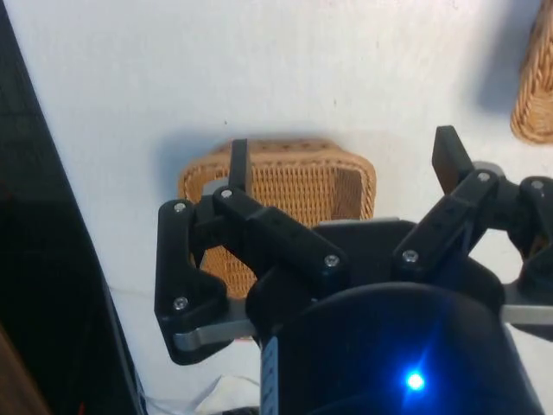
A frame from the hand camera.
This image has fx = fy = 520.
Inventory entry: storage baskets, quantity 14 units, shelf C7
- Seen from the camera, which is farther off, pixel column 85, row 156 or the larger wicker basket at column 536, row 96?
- Pixel column 85, row 156
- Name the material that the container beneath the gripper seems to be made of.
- Woven wicker
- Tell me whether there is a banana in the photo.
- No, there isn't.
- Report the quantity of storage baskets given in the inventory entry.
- The inventory entry lists 14 units of storage baskets.
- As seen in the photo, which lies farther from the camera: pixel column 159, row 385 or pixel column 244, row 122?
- Pixel column 159, row 385
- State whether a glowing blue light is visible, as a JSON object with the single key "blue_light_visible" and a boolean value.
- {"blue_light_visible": true}
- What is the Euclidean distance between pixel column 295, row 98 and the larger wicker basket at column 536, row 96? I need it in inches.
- 8.5 inches
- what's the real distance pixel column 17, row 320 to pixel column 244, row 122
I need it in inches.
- 44.4 inches
